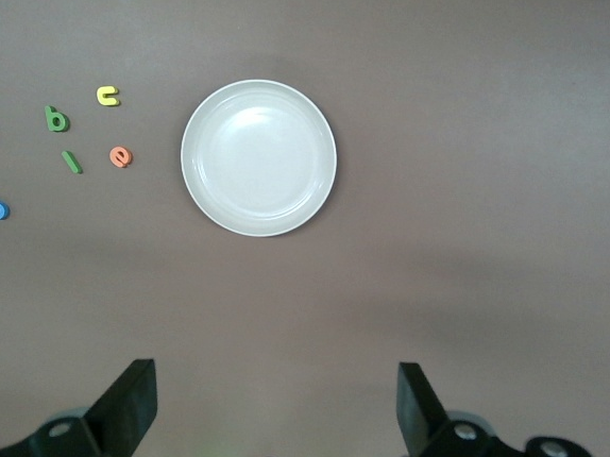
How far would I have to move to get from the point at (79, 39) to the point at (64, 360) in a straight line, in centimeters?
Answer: 46.2
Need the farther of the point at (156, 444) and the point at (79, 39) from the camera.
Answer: point at (156, 444)
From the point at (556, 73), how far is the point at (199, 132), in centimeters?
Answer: 46.1
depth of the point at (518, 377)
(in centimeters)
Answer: 60.4
